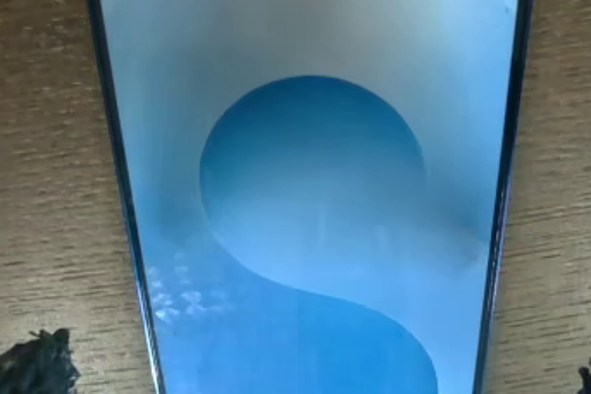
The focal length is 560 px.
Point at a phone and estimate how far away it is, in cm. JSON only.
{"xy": [311, 28], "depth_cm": 9.9}
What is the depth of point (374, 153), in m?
0.107
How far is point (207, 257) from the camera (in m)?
0.117
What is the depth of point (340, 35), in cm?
9.9
